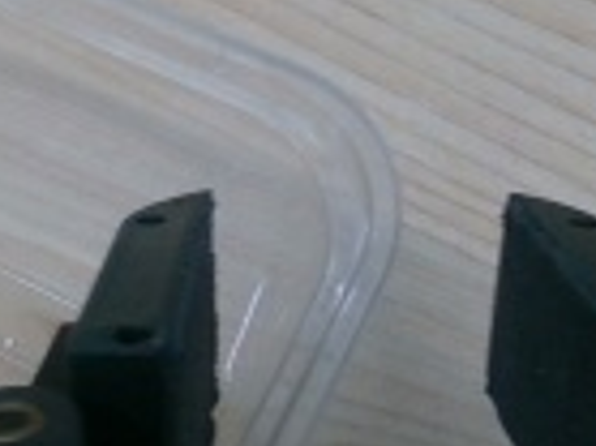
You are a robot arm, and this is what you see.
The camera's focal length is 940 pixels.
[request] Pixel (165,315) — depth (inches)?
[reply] 3.0 in from the camera.
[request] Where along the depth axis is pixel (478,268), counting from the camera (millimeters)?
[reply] Close to 162 mm.
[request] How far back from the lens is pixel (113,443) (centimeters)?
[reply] 7.3 cm, roughly.
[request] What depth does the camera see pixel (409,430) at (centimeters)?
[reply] 14.8 cm from the camera.
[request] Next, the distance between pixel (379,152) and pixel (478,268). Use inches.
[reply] roughly 1.0 in
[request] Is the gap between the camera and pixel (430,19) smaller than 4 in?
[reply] No
